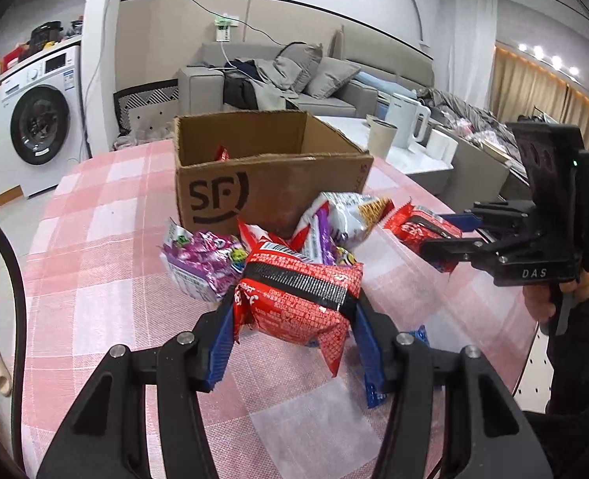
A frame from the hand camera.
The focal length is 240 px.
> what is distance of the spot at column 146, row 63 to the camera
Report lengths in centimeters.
141.4 cm
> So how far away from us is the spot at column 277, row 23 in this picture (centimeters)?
172.7 cm
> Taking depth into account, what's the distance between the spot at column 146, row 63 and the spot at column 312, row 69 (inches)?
60.4 in
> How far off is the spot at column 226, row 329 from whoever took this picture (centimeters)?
9.3 cm
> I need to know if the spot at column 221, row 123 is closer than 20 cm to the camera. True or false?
false
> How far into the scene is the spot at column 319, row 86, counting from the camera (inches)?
72.2 in
